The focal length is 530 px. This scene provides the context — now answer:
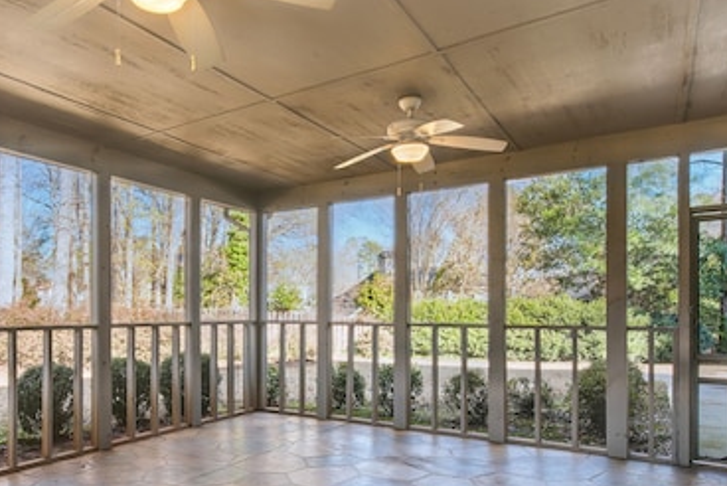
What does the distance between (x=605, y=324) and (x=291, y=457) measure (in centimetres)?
309

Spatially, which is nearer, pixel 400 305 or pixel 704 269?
pixel 704 269

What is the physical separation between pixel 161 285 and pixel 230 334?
1.21m

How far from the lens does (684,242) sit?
198 inches

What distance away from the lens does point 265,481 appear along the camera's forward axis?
3801 millimetres

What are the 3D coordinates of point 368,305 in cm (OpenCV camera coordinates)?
(2, 77, 636)

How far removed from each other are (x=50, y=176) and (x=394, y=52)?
315cm

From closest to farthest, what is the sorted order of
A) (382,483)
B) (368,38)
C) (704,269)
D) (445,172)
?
(368,38)
(382,483)
(704,269)
(445,172)

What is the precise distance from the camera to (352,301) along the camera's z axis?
6449 mm

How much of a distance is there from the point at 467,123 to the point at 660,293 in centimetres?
225

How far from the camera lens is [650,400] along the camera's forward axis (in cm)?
488

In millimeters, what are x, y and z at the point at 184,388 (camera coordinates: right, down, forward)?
(-2064, 1672, 5717)

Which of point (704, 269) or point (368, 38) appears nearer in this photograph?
point (368, 38)

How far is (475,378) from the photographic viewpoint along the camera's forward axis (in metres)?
5.96

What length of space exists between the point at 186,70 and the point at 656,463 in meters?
4.92

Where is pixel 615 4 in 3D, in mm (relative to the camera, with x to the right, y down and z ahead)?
(1230, -1173, 3130)

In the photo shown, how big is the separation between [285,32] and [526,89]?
6.12ft

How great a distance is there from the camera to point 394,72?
146 inches

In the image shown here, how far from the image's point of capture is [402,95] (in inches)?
160

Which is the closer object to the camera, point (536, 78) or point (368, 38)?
point (368, 38)

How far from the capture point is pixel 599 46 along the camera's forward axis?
357 centimetres

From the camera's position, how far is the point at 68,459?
415 cm

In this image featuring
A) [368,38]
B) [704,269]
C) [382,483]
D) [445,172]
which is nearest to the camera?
[368,38]
